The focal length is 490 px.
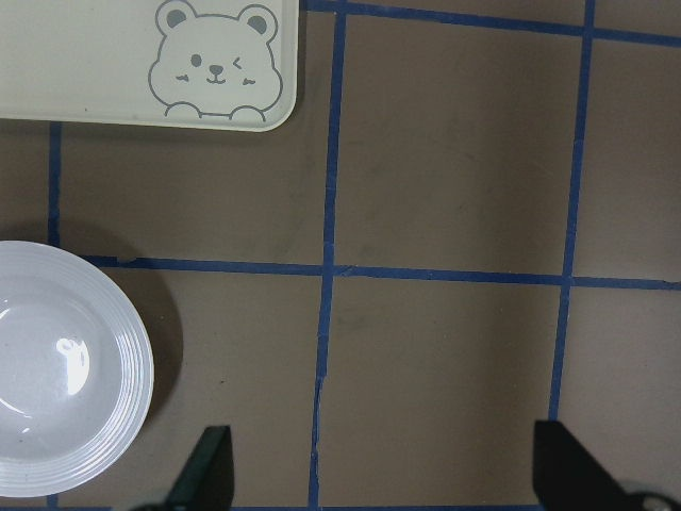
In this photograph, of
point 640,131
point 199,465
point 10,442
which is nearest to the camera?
point 199,465

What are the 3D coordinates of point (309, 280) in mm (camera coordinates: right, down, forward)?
(-32, 23, 465)

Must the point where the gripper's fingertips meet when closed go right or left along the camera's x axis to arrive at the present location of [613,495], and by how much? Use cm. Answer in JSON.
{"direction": "right", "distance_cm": 4.9}

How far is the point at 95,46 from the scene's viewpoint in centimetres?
42.4

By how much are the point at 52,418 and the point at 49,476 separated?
48 millimetres

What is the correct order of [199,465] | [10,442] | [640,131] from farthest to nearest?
1. [640,131]
2. [10,442]
3. [199,465]

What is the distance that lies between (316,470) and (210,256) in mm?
232

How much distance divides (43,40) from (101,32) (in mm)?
50

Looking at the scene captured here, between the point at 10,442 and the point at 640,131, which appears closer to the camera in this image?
the point at 10,442

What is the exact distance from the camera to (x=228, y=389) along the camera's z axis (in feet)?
1.53

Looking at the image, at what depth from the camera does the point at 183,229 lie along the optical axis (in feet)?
1.47

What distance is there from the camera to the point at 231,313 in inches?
18.15

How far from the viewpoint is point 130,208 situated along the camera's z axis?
0.44 metres

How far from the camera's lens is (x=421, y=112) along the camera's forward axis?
1.509ft

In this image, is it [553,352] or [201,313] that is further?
[553,352]

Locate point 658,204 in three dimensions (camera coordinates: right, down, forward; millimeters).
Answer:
(314, -50, 491)

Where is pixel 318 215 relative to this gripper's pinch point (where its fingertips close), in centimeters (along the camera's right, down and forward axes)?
(-3.4, -9.5, 30.0)

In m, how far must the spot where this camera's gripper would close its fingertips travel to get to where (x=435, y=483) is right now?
0.39

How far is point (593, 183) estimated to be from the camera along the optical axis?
1.583 feet

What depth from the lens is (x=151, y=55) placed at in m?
0.43

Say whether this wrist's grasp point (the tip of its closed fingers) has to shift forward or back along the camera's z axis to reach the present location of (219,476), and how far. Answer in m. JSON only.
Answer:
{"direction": "back", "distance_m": 0.028}

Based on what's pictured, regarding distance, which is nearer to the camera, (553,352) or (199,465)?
(199,465)

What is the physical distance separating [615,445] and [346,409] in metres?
0.29

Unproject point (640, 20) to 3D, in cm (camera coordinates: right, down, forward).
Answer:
(28.5, -22.5, 47.1)

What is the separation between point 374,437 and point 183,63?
0.39 m

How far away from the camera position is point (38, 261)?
40.9 cm

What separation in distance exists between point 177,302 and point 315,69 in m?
0.25
